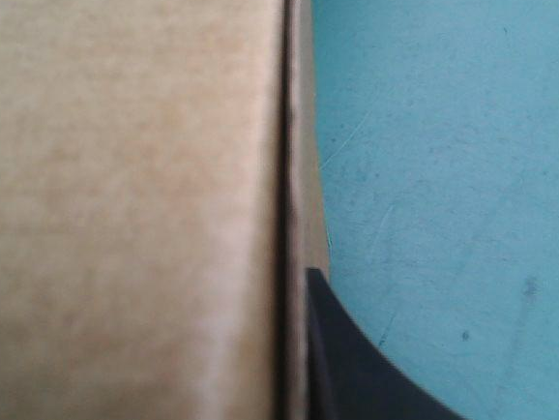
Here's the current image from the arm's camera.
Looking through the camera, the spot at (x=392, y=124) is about 24.5 cm away.
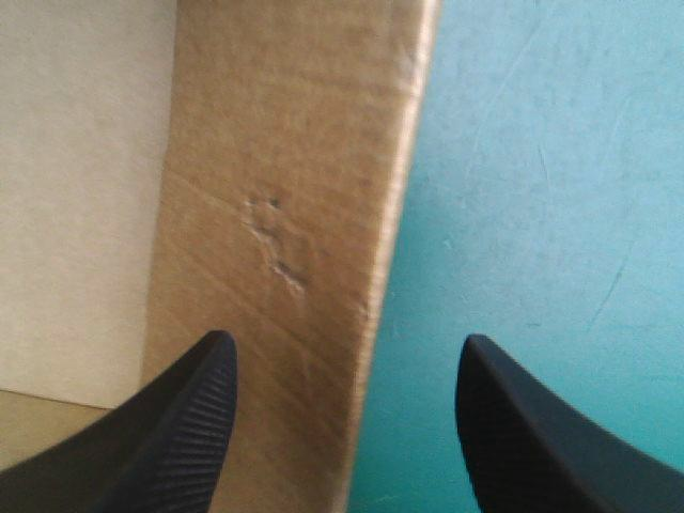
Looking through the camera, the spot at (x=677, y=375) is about 21.6 cm away.
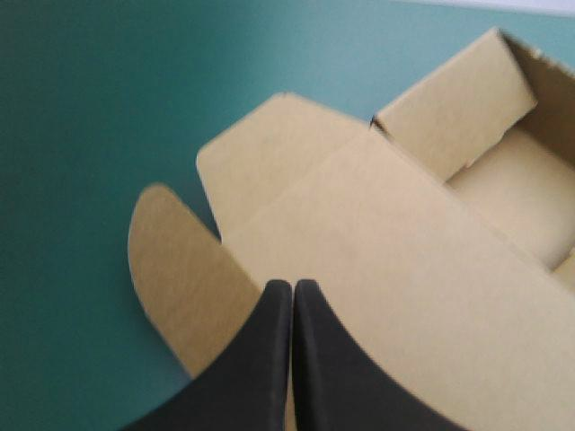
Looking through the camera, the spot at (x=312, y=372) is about 7.7 cm away.
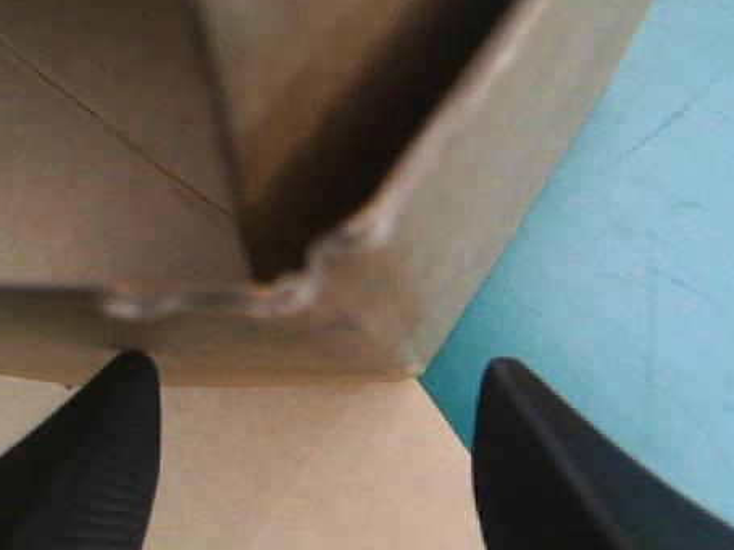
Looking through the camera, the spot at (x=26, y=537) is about 7.2 cm away.
